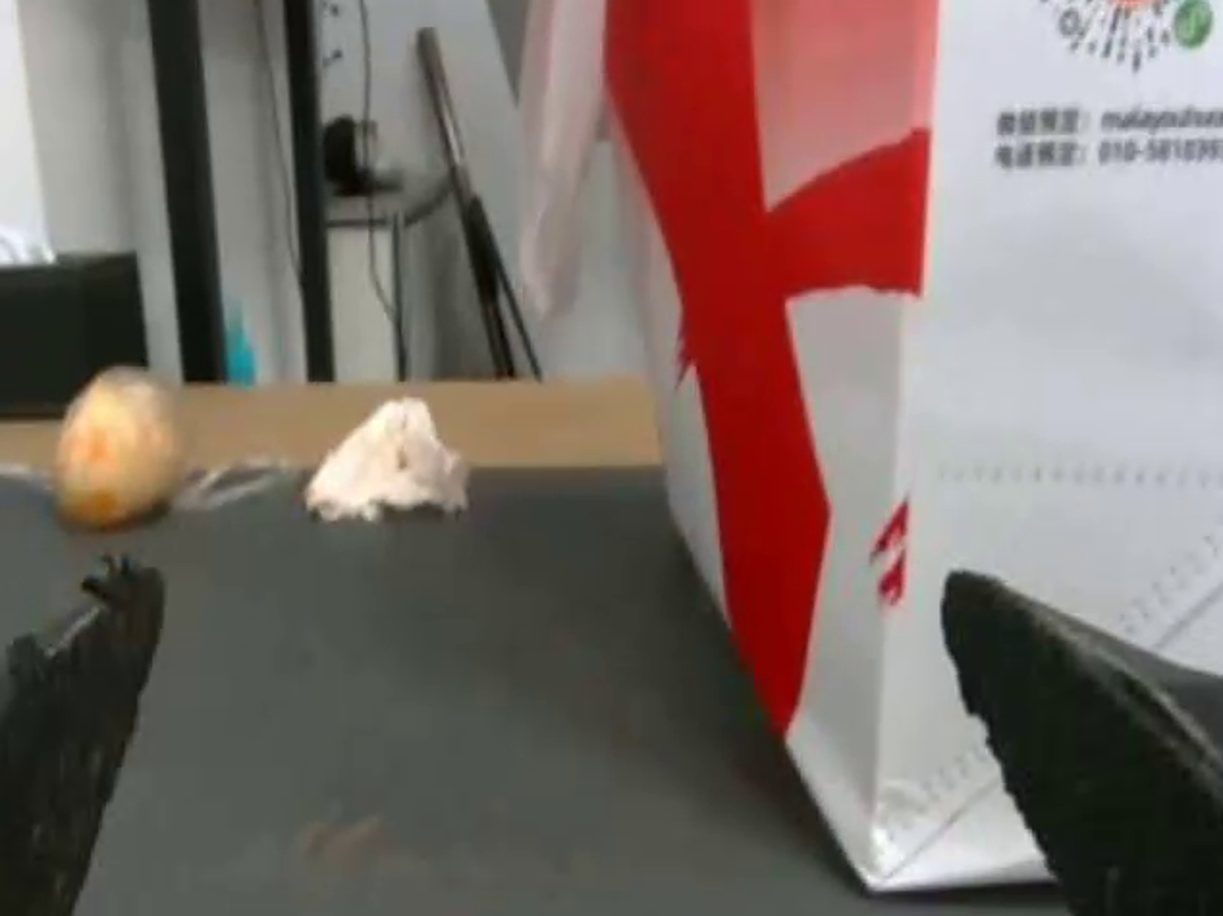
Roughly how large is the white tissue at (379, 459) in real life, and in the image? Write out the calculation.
Real span ≈ 8.5 cm
Edge pixels: (323, 465), (456, 453)
Span in pixels = √((456 − 323)² + (465 − 453)²) = 134 px
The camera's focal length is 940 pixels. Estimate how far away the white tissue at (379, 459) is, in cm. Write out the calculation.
Depth = focal length × real span ÷ span in pixels = 940 × 8.5 ÷ 134 = 59.6 cm
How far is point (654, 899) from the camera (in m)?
0.296
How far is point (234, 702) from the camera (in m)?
0.392
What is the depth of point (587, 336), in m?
3.068
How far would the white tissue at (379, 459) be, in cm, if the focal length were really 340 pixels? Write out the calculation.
Depth = focal length × real span ÷ span in pixels = 340 × 8.5 ÷ 134 = 21.6 cm
